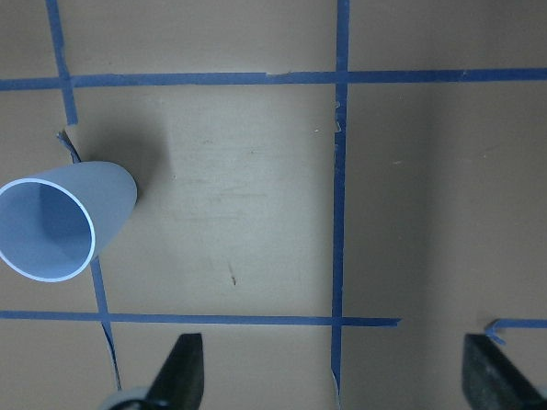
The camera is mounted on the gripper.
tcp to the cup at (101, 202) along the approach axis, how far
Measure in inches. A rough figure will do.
6

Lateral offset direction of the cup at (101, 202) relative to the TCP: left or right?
left

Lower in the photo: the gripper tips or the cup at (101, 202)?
the gripper tips

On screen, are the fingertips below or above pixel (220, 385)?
above

